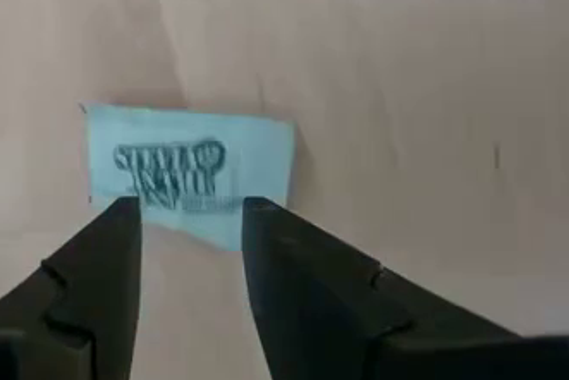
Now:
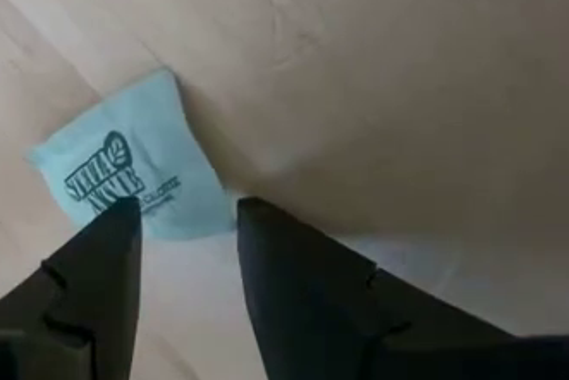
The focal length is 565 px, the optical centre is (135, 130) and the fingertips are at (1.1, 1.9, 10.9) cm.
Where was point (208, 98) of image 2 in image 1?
[312, 157]
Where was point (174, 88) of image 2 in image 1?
[292, 139]
